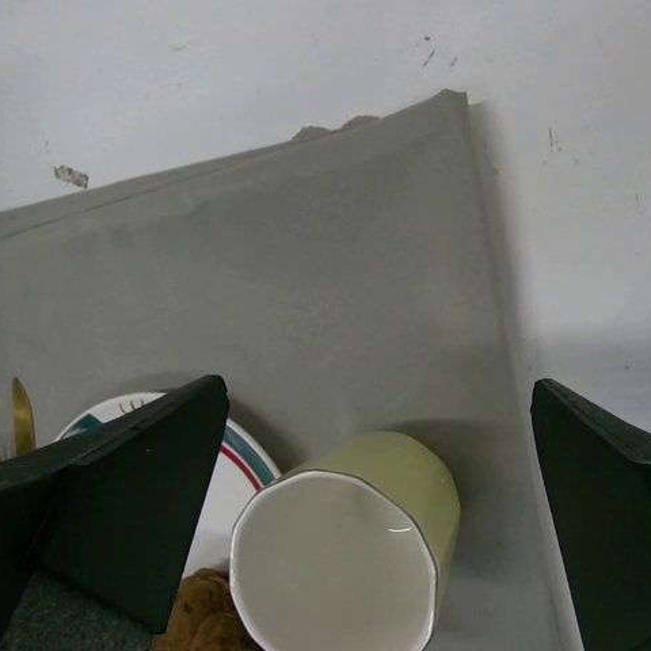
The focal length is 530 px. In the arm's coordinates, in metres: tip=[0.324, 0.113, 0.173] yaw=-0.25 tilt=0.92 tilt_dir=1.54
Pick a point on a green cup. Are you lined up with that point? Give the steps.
Green cup: pixel (345, 549)
Where the gripper would land if lowered vertically: (462, 362)
Error right in the picture ≈ -0.052 m
Error up in the picture ≈ -0.092 m
Picture right, in the arm's axes = (cos(yaw), sin(yaw)) = (cos(-0.25), sin(-0.25)) = (0.969, -0.247)
Picture up, in the arm's axes = (-sin(yaw), cos(yaw)) = (0.247, 0.969)
Move = error right × picture right + error up × picture up = -0.052 × (0.969, -0.247) + (-0.092) × (0.247, 0.969) = (-0.073, -0.076) m
New position = tip + move = (0.324, 0.113) + (-0.073, -0.076) = (0.251, 0.037) m
Length of the move = √((-0.073)² + (-0.076)²) = 0.105 m
Lined up (within 0.02 m)? 0.105 ≥ 0.02, so no
